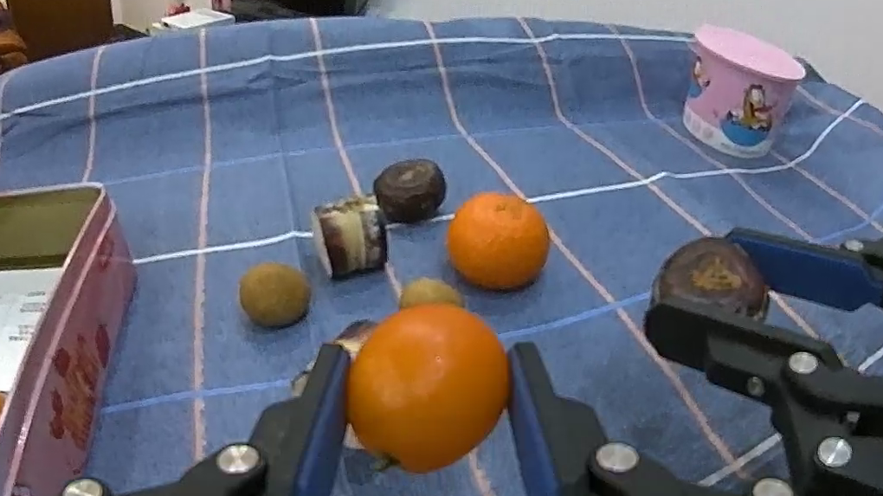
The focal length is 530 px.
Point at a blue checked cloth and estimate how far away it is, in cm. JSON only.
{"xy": [270, 119], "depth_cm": 35.5}
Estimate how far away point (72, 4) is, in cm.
321.9
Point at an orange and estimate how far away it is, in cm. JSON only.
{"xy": [428, 385], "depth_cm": 10.2}
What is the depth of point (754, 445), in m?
0.161
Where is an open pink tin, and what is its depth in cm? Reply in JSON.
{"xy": [84, 370], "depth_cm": 15.9}
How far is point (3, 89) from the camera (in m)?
0.314
